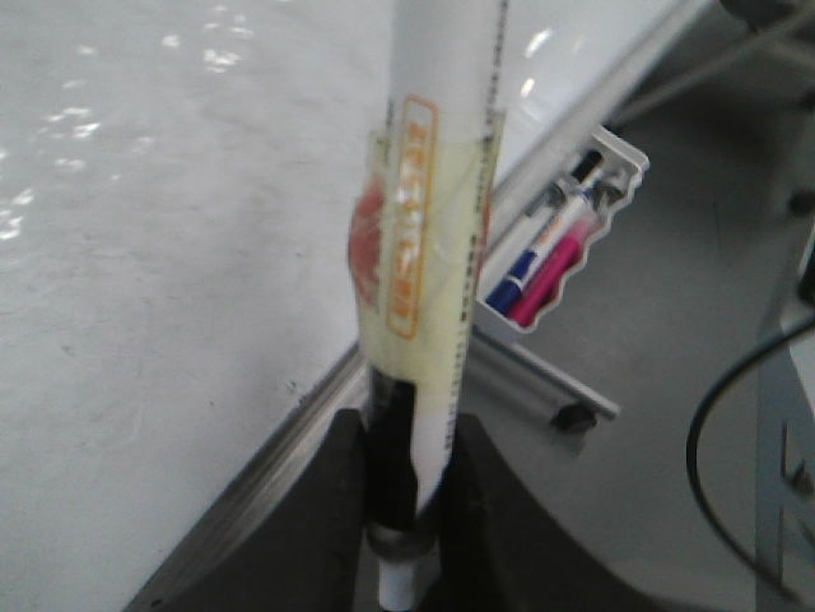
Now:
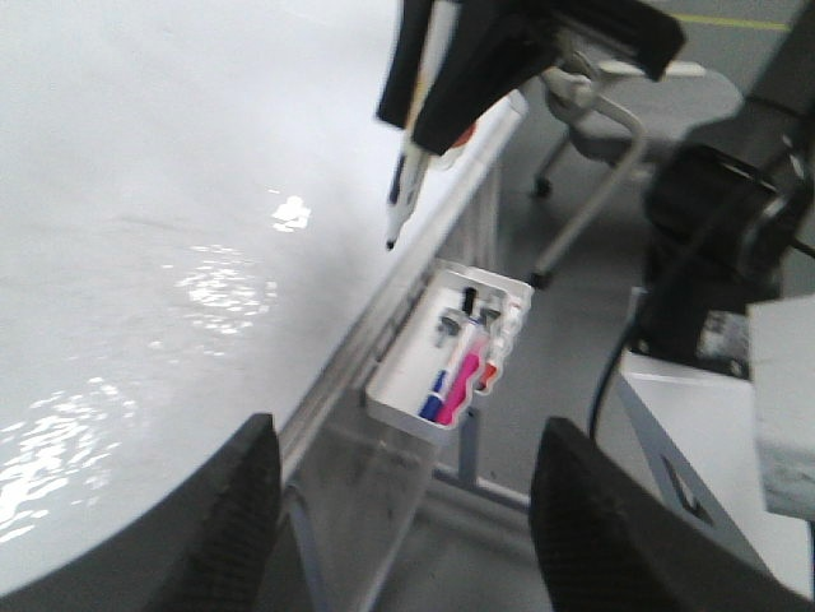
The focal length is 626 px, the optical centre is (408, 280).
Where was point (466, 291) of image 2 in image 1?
[589, 154]
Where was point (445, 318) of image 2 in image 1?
[553, 183]
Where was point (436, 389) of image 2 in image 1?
[517, 274]
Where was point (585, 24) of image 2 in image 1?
moved
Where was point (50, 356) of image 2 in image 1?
out of view
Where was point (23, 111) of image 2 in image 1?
out of view
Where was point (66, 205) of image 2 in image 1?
out of view
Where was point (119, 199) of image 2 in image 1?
out of view
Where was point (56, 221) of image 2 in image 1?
out of view
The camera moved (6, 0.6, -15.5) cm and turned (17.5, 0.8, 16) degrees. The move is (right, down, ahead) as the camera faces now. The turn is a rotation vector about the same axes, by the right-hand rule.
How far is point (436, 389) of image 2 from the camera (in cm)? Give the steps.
Same point in image 1: (517, 274)
Lens distortion: small
Without the rotation = (517, 274) rotated by (-17.5, -0.8, -16) degrees = (533, 437)
Shift in x = 533 - 436 = 97 px
Pixels from centre = 533 - 408 = 125 px
Depth = (focal length · move right - pixels from centre · move ahead) / shift = (626 · 6 - 125 · (-15.5)) / 97 = (3756 - (-1937.5)) / 97 = 5693.5 / 97 = 58.7 cm
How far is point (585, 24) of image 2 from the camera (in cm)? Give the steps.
Same point in image 1: it moved, so can't triangulate
Depth by eye ≈ 23.7 cm
